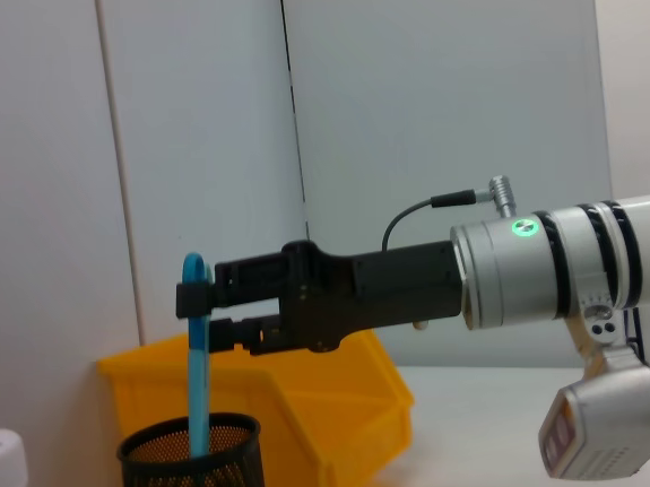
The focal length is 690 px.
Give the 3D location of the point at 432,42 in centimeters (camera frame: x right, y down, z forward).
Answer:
(13.7, -25.7, 88.4)

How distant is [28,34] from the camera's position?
525 millimetres

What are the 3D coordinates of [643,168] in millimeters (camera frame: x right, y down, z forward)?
(1083, -255, 2396)

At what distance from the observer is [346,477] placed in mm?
478

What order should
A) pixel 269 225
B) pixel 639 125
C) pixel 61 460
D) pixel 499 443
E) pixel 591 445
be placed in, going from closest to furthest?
pixel 591 445
pixel 61 460
pixel 499 443
pixel 269 225
pixel 639 125

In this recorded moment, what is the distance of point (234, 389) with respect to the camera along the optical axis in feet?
1.609

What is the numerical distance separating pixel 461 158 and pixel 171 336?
1.444 feet

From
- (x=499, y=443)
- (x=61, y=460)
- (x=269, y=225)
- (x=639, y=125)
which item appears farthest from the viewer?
(x=639, y=125)

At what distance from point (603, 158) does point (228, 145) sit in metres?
0.437

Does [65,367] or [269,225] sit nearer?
[65,367]

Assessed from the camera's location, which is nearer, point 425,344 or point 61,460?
point 61,460

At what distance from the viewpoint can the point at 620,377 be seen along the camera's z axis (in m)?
0.350

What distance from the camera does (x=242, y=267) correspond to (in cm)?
39.6

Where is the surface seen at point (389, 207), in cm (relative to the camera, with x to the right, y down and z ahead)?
(8.7, -4.9, 93.2)

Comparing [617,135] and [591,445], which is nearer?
[591,445]

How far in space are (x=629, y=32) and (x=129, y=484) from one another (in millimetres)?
2446

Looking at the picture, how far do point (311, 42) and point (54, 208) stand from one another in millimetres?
521

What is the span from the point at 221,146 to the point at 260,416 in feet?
1.242

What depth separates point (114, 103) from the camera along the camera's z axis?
0.608 m

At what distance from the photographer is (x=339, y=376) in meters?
0.592

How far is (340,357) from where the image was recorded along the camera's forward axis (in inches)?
23.21

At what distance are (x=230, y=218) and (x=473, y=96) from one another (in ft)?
1.131

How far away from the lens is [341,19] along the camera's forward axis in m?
0.929
